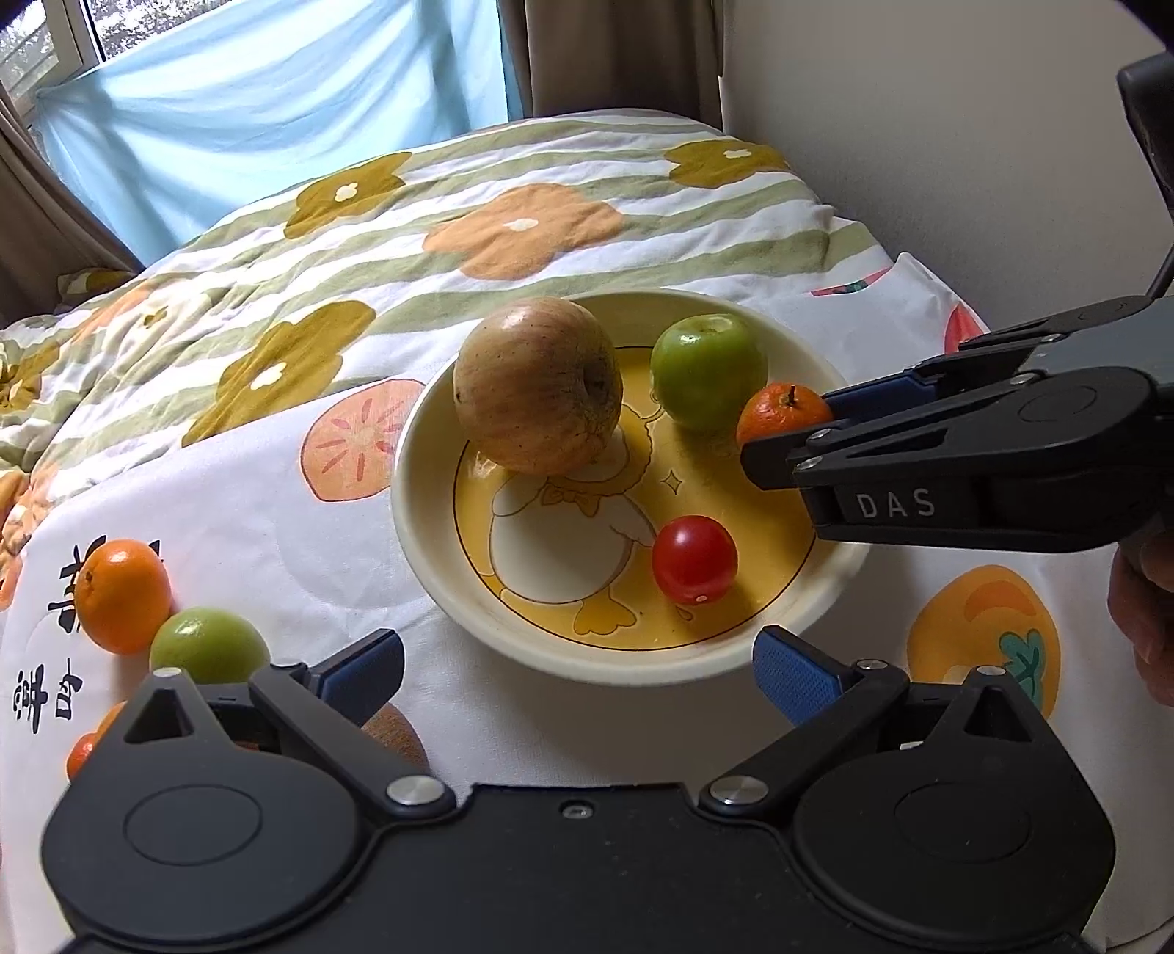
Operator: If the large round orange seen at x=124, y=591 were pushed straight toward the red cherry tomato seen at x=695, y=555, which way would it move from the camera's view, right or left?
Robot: Right.
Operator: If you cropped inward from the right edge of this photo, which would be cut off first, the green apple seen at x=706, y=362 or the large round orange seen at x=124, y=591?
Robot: The green apple.
